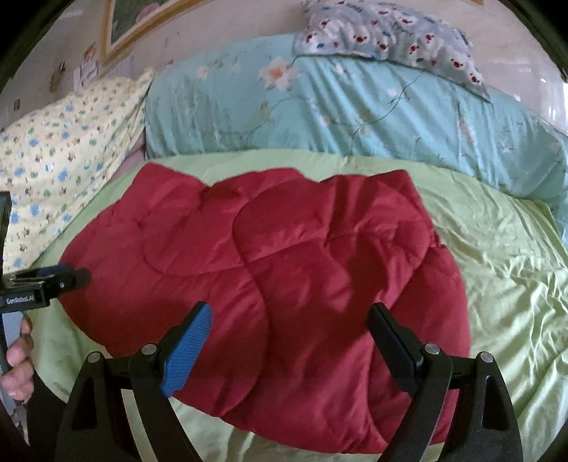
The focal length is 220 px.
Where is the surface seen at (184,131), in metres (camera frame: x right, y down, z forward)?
(-0.339, -0.364, 0.588)

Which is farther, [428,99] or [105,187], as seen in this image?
[105,187]

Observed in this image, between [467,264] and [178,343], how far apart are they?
0.35 metres

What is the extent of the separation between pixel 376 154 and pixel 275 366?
0.54 meters

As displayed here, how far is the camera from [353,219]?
19.0cm

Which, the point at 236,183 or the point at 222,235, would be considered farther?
the point at 236,183

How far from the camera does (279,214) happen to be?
20.1 cm

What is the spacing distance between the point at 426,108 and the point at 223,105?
54.9cm

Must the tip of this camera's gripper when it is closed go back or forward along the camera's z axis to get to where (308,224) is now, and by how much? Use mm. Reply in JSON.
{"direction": "forward", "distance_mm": 61}

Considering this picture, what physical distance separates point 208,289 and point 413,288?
0.482 ft

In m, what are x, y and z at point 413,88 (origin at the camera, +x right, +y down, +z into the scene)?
(0.320, -0.397, 0.389)

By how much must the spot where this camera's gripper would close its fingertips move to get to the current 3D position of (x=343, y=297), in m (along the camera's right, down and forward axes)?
(0.034, -0.001, 0.007)

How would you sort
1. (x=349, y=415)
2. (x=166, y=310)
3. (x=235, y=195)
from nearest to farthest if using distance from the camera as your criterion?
(x=349, y=415) → (x=166, y=310) → (x=235, y=195)

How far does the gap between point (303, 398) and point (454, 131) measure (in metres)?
0.65

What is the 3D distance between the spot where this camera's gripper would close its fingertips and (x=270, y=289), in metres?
0.02

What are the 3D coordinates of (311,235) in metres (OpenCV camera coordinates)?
(0.019, -0.007, 0.184)

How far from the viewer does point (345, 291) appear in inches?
5.49

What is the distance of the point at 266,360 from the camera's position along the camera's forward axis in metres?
0.11

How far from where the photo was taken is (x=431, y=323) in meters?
0.11

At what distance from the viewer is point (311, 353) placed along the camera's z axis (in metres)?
0.11

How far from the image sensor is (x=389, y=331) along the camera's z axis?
3.22 inches

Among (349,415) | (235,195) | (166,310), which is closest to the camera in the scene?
(349,415)

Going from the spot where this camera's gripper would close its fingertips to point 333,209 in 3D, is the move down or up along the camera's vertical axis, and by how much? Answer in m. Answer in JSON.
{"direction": "up", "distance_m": 0.069}

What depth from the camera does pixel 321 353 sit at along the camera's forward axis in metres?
0.11

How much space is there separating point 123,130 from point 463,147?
103.7 cm

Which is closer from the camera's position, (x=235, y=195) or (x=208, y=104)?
(x=235, y=195)

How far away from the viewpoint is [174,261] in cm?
17.3
